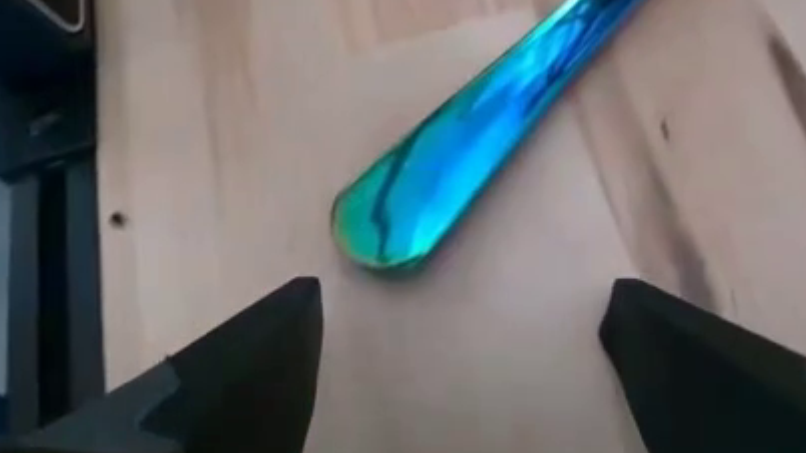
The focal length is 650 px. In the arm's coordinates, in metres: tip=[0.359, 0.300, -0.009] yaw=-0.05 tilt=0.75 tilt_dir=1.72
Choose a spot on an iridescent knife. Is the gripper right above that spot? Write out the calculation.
Iridescent knife: at (399, 209)
Spot straight below the gripper: (477, 311)
Error right in the picture ≈ -0.012 m
Error up in the picture ≈ 0.017 m
Picture right, in the arm's axes = (cos(yaw), sin(yaw)) = (cos(-0.05), sin(-0.05)) = (0.999, -0.050)
Picture up, in the arm's axes = (-sin(yaw), cos(yaw)) = (0.050, 0.999)
Move = error right × picture right + error up × picture up = -0.012 × (0.999, -0.050) + 0.017 × (0.050, 0.999) = (-0.011, 0.018) m
Goal = tip + move = (0.359, 0.300) + (-0.011, 0.018) = (0.348, 0.318) m
Distance to move = √((-0.011)² + 0.018²) = 0.021 m
Lined up (within 0.02 m)? 0.021 ≥ 0.02, so no
